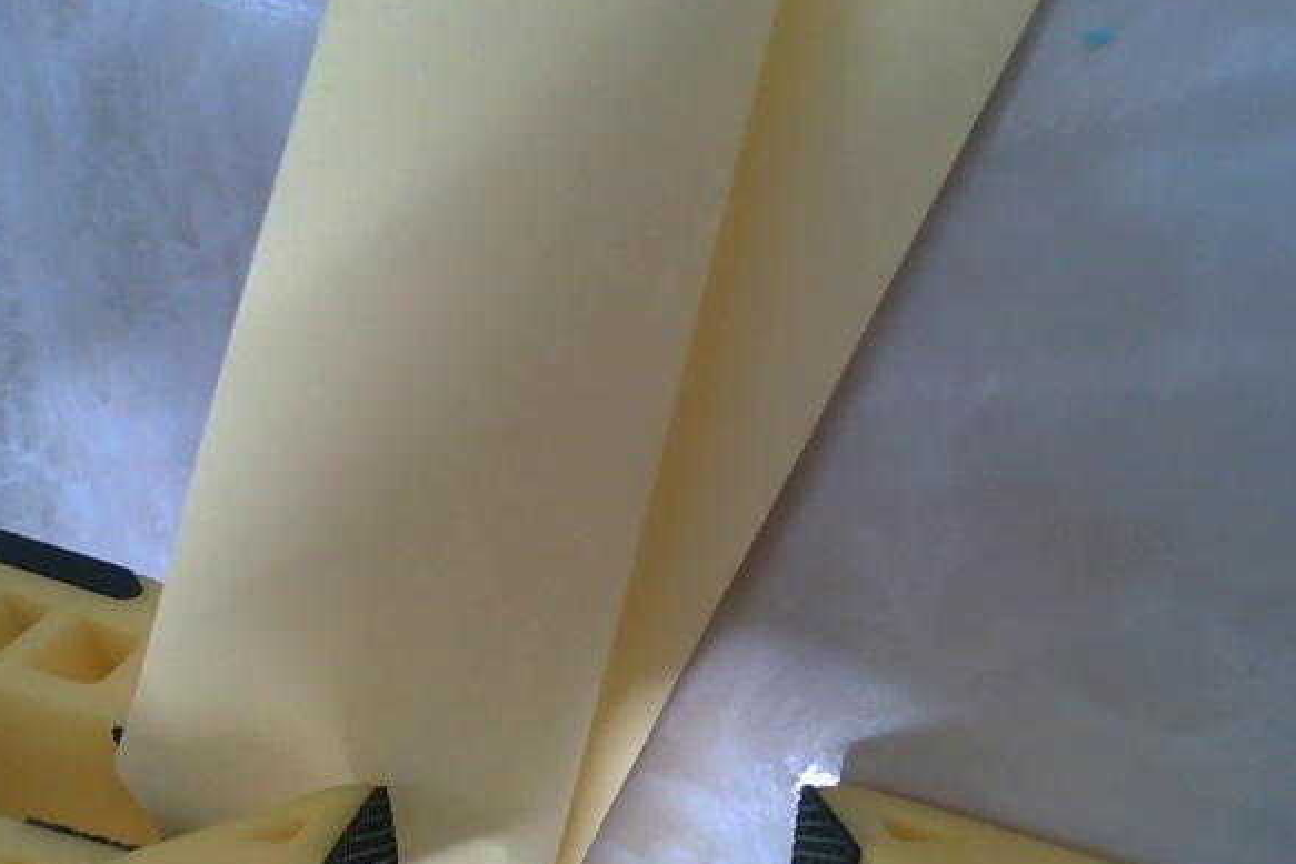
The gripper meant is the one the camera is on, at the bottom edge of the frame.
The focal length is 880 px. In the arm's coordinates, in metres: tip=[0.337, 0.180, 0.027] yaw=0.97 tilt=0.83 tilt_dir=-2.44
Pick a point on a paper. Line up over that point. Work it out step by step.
Paper: at (430, 449)
Where the gripper would land: (705, 764)
Gap right in the image: about -0.022 m
Gap up in the image: about 0.039 m
Image right, in the arm's axes = (cos(yaw), sin(yaw)) = (cos(0.97), sin(0.97)) = (0.565, 0.825)
Image up, in the arm's axes = (-sin(yaw), cos(yaw)) = (-0.825, 0.565)
Move = gap right * image right + gap up * image up = -0.022 * (0.565, 0.825) + 0.039 * (-0.825, 0.565) = (-0.045, 0.004) m
Goal = tip + move = (0.337, 0.180) + (-0.045, 0.004) = (0.292, 0.184) m
Distance to move = sqrt((-0.045)^2 + 0.004^2) = 0.045 m
Lined up before moving (within 0.02 m)? 0.045 >= 0.02, so no
